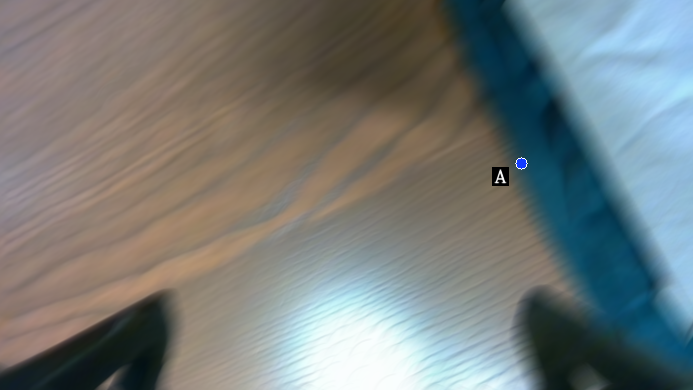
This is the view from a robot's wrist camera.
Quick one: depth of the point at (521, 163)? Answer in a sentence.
The point at (521, 163) sits about 7.8 inches away.
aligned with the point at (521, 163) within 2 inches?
No.
